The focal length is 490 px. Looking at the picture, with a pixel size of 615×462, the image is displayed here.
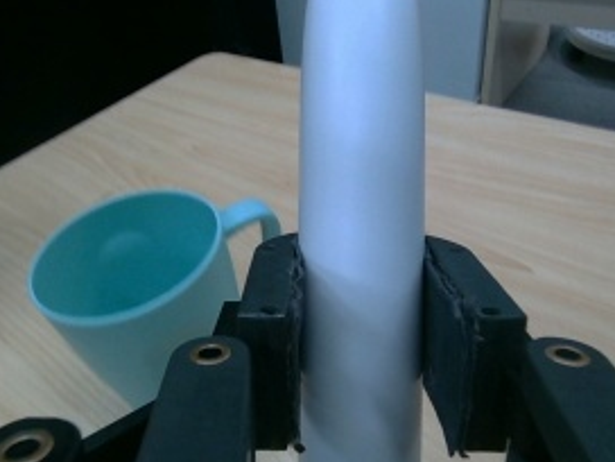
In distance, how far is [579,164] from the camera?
385 millimetres

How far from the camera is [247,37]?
4.802ft

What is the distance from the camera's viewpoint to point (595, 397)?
59mm

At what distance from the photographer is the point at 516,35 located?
4.951 ft

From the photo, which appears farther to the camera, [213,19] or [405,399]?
[213,19]

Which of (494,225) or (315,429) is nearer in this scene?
(315,429)

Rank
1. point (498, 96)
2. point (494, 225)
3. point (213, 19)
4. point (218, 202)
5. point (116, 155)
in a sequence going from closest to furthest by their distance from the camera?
point (494, 225), point (218, 202), point (116, 155), point (213, 19), point (498, 96)

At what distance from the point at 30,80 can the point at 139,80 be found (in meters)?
0.267

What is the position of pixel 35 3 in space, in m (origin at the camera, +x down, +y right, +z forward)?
(-0.447, -0.535, 0.982)

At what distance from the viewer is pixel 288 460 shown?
240 millimetres

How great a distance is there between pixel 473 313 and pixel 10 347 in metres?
0.336

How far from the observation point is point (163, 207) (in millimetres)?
254

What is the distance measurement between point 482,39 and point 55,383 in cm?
140.1

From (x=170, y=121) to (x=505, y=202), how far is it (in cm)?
35.0

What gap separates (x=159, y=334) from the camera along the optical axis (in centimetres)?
20.6

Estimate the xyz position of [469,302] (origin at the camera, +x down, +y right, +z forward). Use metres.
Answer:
(0.011, 0.025, 0.076)

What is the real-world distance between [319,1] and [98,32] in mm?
1183

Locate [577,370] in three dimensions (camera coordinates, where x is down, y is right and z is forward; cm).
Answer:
(1.9, 3.6, 6.4)

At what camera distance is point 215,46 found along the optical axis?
1.392 meters

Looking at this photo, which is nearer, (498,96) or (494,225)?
(494,225)

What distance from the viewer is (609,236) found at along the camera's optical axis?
1.059 ft

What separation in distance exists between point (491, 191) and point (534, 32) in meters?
1.573

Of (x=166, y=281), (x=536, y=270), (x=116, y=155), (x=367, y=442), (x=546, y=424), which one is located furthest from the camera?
(x=116, y=155)
